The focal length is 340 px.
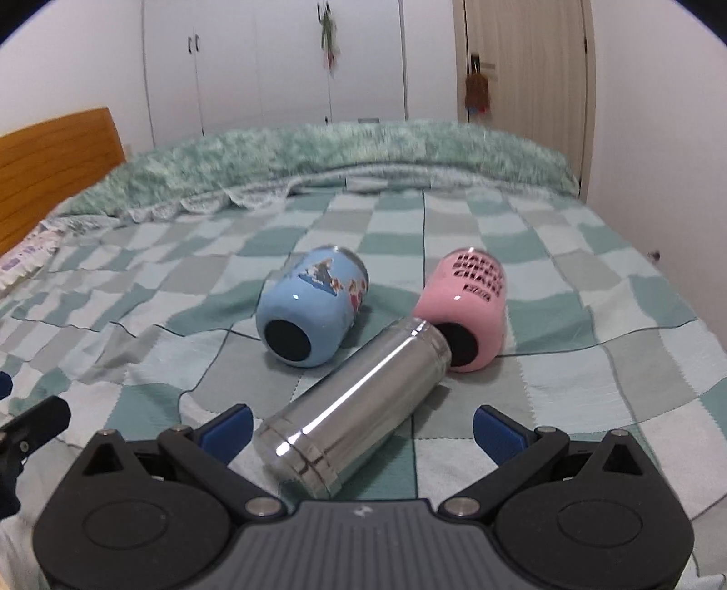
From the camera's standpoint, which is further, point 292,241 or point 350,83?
point 350,83

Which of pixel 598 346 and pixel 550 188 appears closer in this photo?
pixel 598 346

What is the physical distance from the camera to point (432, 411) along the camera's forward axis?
0.250m

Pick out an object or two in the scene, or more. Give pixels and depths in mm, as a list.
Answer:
- pink cup [468, 312]: 252 mm
- blue cup [311, 309]: 270 mm
- steel cup [355, 408]: 196 mm

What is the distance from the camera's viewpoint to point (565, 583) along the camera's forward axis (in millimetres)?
32

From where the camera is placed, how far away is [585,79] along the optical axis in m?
1.312

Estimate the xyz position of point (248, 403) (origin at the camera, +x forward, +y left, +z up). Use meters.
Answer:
(0.266, 0.097, -0.064)

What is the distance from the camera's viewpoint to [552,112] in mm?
1504

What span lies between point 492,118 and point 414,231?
5.354 feet

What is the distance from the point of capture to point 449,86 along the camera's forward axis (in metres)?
1.513

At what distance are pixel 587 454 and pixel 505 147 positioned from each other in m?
0.931

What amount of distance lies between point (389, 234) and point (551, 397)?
0.385 meters

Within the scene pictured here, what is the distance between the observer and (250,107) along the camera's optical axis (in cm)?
164.5

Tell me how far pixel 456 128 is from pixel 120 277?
2.974ft

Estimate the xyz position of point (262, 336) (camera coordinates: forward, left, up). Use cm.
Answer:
(29.1, 9.0, -0.8)

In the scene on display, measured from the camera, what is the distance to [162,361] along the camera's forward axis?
29.7cm

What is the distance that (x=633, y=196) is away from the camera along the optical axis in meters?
1.319
